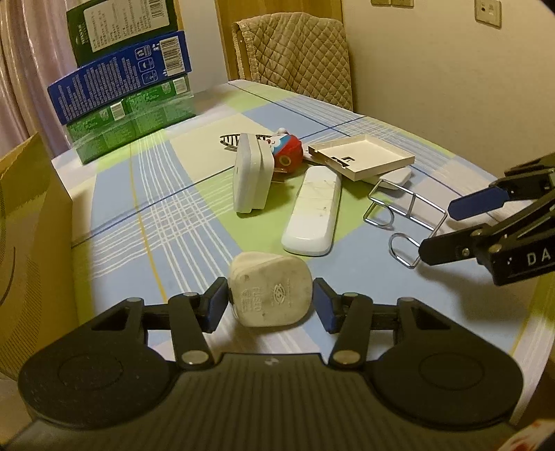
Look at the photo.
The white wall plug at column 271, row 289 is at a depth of 0.136 metres.
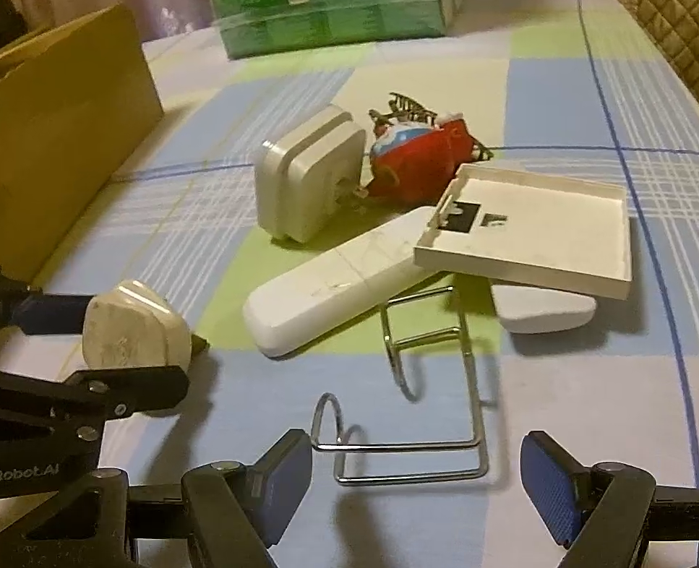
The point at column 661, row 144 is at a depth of 0.309 metres.
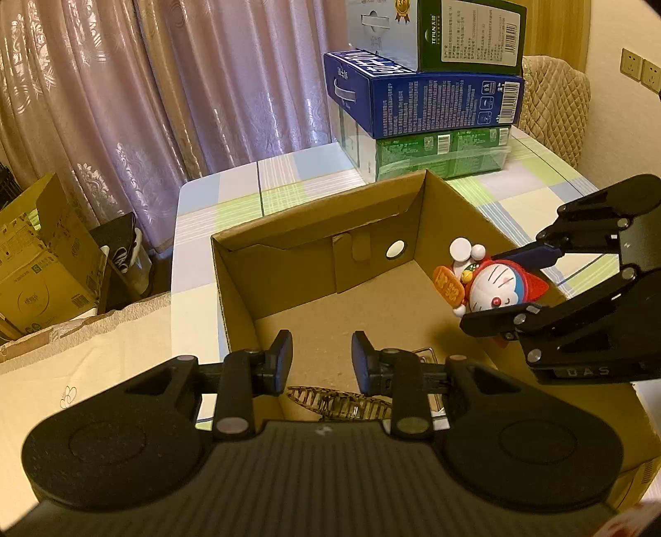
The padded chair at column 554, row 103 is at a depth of 0.585 metres.
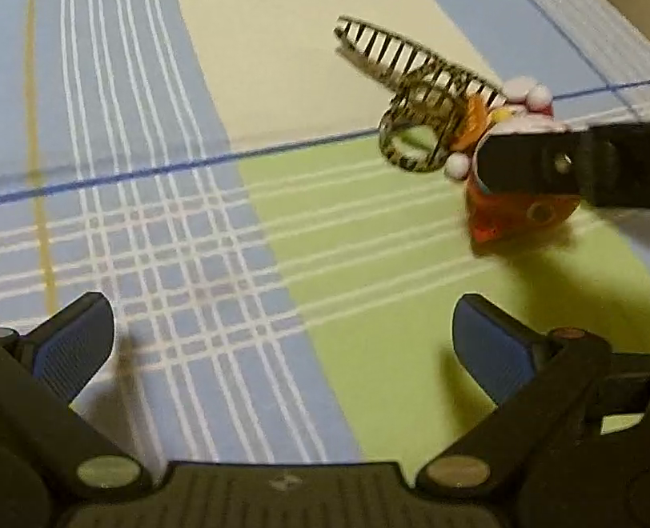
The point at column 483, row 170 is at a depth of 0.189 metres.
